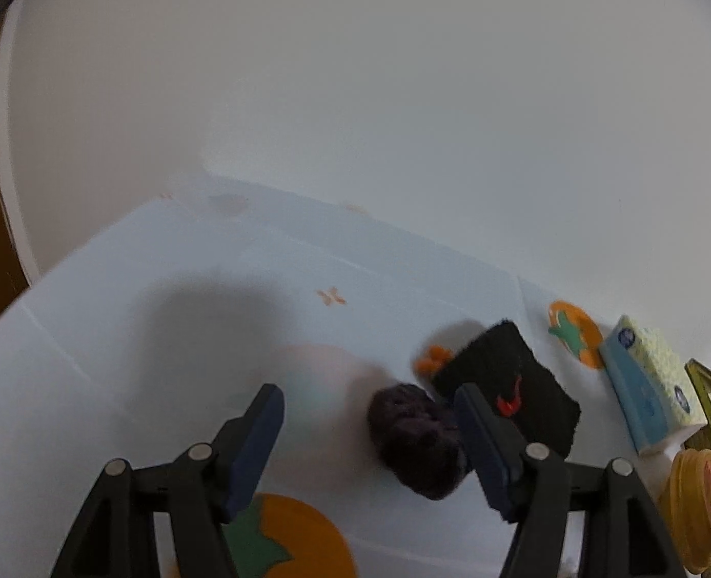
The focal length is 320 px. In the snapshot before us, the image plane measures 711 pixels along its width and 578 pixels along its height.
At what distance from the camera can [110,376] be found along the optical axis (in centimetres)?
12.5

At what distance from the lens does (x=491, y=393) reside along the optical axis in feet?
0.500

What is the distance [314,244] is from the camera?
260 mm

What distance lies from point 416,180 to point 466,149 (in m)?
0.059

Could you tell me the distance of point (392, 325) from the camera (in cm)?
20.9

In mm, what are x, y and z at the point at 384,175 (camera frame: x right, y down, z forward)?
(28, -113, 295)

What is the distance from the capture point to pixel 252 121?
0.949 ft

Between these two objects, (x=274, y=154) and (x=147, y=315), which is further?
(x=274, y=154)

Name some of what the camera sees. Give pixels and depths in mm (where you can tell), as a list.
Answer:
- black wristband (510, 386): 154 mm
- round yellow lid (696, 492)
- dark purple scrunchie (418, 449): 114 mm

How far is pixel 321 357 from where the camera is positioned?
175 mm

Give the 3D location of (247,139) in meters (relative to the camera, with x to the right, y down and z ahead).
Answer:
(-0.119, -0.165, 0.302)

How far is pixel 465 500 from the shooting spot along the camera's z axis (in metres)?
0.123

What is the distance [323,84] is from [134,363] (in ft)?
0.908

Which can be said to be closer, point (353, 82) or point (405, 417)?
point (405, 417)

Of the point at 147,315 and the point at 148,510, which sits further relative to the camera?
the point at 147,315

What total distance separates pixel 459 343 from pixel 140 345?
0.678ft

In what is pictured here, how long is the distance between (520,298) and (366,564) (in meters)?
0.266

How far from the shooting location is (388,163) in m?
0.287
